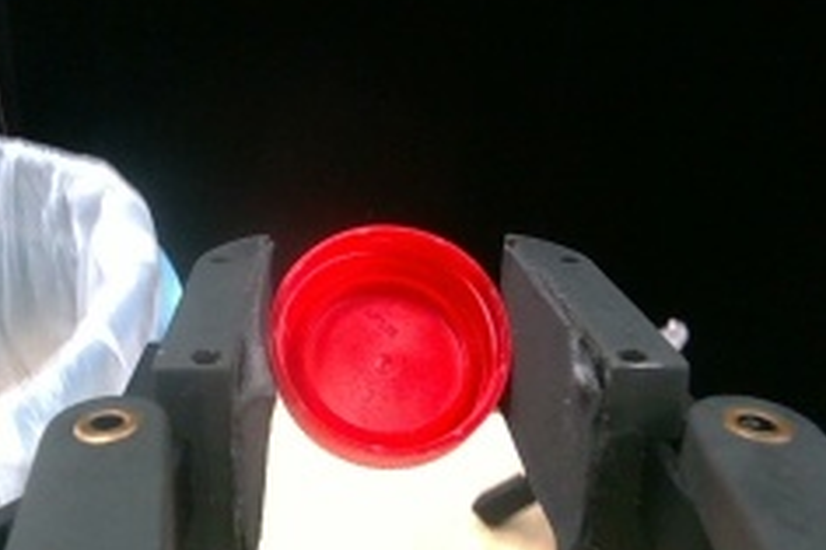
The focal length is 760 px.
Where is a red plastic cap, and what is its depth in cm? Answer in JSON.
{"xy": [386, 345], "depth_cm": 11.1}
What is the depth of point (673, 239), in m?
1.284
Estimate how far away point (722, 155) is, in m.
1.198
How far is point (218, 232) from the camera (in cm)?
166.2
